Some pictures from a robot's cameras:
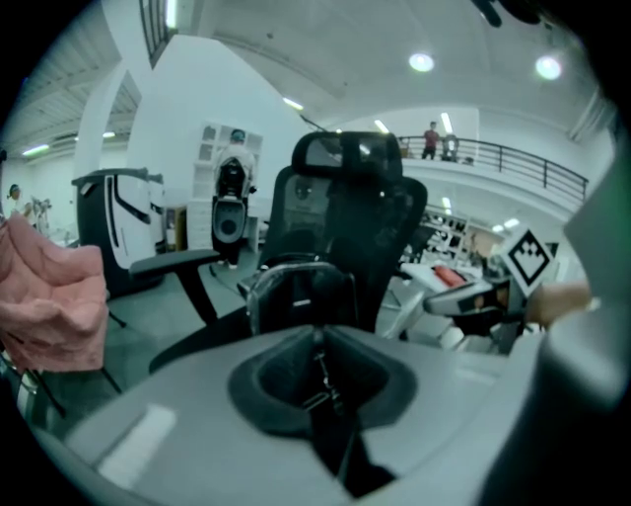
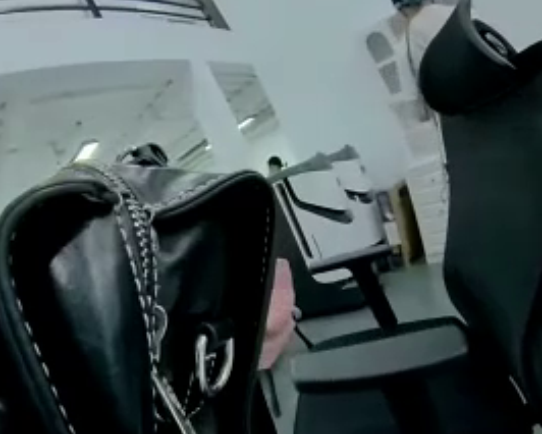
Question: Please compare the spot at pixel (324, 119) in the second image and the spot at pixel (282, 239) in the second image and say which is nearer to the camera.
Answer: The spot at pixel (282, 239) in the second image.

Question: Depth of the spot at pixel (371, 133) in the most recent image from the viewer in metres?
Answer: 2.92 meters.

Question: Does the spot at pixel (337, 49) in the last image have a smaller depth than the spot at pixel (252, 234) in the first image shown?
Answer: No.

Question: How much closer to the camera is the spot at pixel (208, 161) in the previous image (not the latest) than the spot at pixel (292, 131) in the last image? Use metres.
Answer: 1.78 meters.

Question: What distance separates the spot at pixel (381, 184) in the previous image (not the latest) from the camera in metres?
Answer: 0.41 meters.

